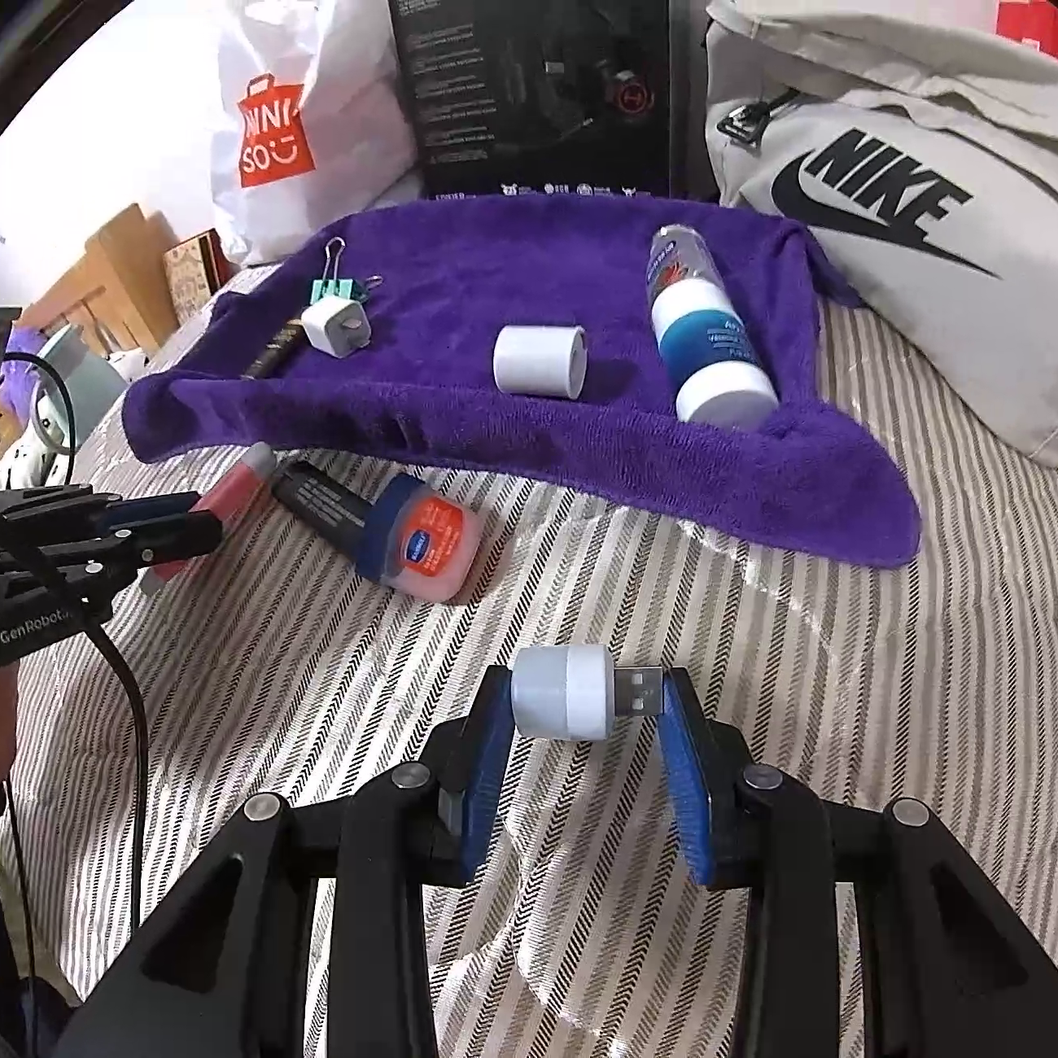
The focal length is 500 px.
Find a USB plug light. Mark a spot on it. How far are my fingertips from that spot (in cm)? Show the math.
Where the fingertips would meet: pixel (591, 691), depth ~ 12.9 cm
USB plug light: pixel (578, 692), depth ~ 10.6 cm
Forward = object depth - fingertip depth = 10.6 - 12.9 = -2.3 cm
Right of the fingertips ~ -0.3 cm
Down from the fingertips ~ -0.6 cm
Total distance = sqrt(forward**2 + right**2 + down**2) = sqrt((-2.3)**2 + (-0.3)**2 + (-0.6)**2) = 2.4 cm
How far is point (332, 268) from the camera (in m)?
0.285
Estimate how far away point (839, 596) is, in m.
0.149
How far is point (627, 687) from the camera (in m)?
0.114
